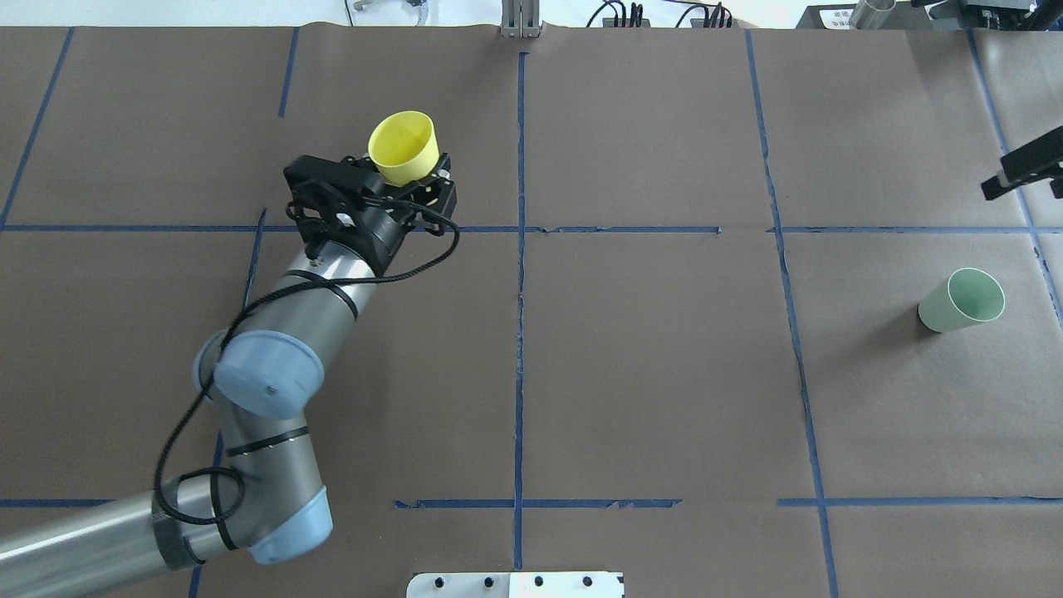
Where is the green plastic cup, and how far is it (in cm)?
(970, 296), 82.1 cm
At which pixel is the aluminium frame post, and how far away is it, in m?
(520, 18), 0.990 m
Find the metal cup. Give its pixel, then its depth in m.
(868, 15), 1.074 m
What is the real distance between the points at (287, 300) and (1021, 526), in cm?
93.3
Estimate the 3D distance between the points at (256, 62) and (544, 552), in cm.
92.9
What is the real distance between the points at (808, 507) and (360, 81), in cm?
94.6
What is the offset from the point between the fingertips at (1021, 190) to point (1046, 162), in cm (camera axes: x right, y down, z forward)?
-5.3, -0.9, -9.2
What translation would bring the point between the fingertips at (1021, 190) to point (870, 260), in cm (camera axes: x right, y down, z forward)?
-0.6, 5.7, 26.6
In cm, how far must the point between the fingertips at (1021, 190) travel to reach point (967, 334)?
28.9
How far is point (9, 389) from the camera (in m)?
0.797
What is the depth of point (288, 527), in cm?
53.1
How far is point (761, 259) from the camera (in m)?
0.885
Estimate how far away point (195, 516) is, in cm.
50.8
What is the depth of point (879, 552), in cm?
74.0
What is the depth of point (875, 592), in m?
0.724
